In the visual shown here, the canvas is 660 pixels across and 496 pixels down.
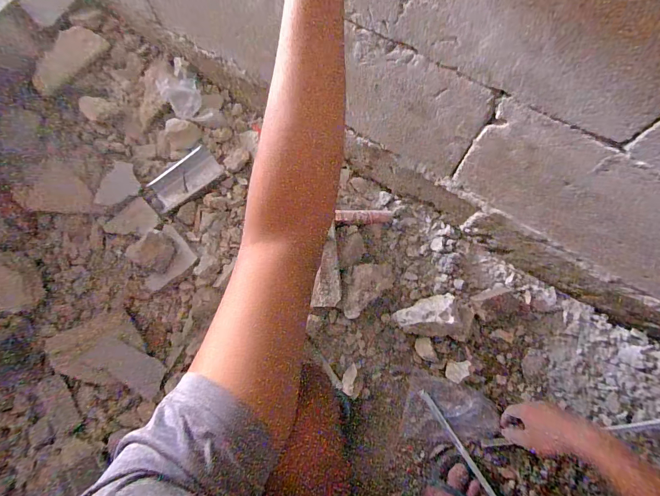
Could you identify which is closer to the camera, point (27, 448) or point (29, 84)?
point (27, 448)

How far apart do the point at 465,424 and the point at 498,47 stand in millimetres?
562

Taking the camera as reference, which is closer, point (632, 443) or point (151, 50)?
point (632, 443)

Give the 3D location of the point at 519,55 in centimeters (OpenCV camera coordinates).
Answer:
(17.6, -17.9, 33.3)

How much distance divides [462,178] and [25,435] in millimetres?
848

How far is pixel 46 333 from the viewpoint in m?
0.66

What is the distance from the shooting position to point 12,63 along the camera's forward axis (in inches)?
28.01

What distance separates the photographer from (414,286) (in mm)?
688

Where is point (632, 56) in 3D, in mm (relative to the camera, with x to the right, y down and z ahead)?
(237, -150, 281)

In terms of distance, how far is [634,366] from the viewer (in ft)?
2.02

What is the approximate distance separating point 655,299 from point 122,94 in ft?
3.34

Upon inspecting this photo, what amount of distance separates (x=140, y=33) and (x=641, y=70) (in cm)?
84.0

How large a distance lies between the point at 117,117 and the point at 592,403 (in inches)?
41.69

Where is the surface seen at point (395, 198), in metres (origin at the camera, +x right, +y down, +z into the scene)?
(0.134, -0.101, 0.726)

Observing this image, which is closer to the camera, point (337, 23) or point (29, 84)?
point (337, 23)

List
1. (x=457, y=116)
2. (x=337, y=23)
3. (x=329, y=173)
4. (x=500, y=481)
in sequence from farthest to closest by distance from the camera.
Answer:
(x=500, y=481) > (x=457, y=116) > (x=329, y=173) > (x=337, y=23)

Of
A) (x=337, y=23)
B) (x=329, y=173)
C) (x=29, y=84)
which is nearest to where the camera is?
(x=337, y=23)

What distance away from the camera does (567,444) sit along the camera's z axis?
595mm

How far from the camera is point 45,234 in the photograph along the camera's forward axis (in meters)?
0.71

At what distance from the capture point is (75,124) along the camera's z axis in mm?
740

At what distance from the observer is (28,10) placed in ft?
2.35

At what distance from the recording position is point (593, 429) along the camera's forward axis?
60.0 cm

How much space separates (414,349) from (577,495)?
1.080 feet
